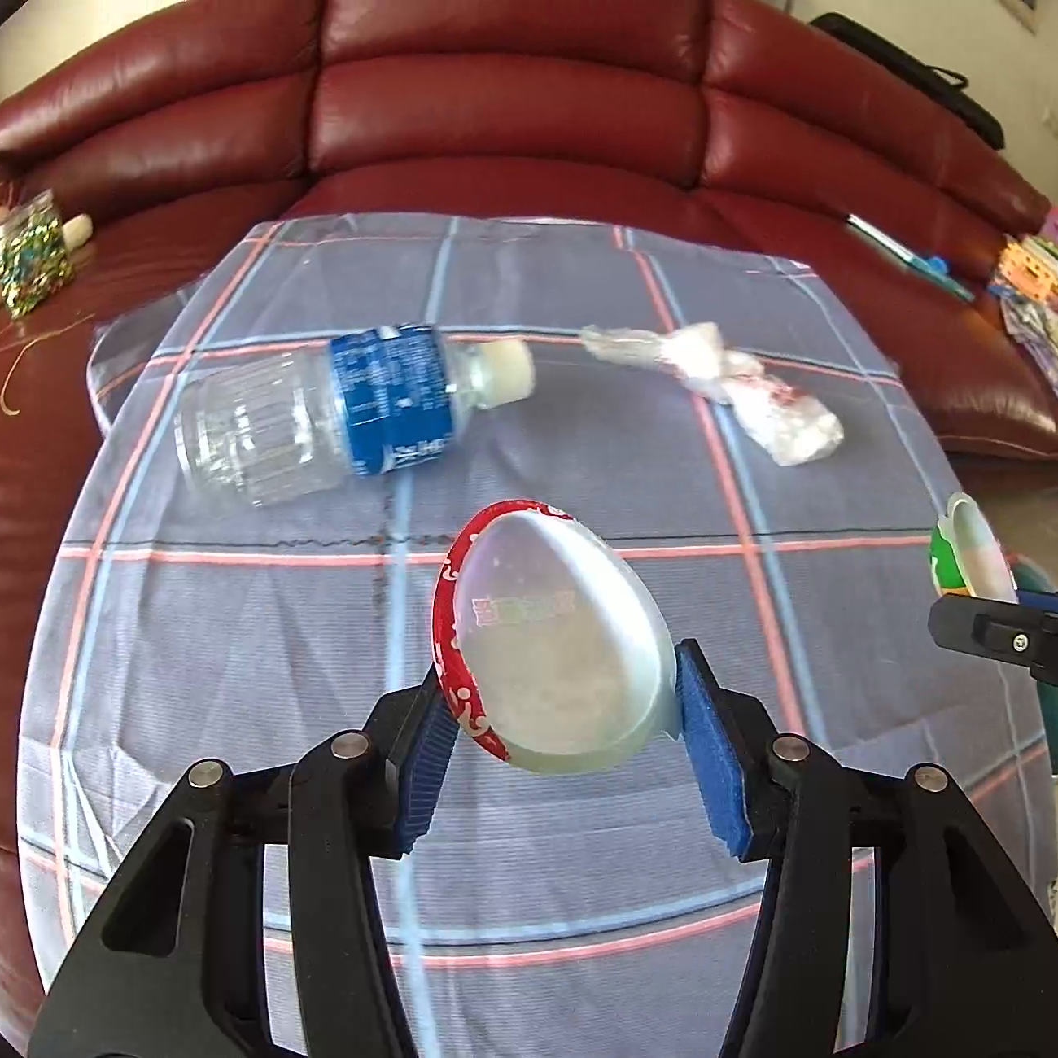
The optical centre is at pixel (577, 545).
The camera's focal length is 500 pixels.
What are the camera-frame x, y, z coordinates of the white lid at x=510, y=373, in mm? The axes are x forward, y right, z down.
217, -25, -70
